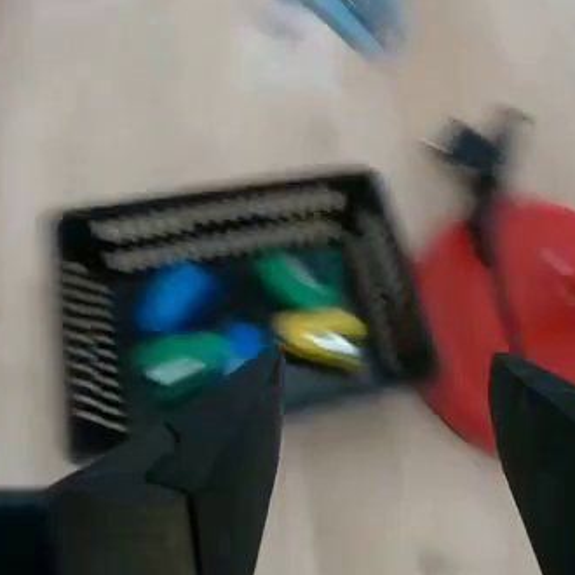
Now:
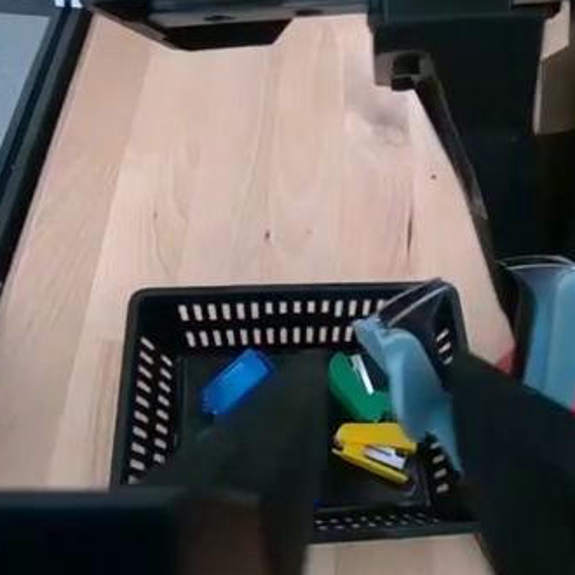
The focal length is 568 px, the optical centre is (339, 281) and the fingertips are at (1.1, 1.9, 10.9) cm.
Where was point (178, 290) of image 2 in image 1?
[97, 209]
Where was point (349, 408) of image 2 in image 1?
[289, 305]
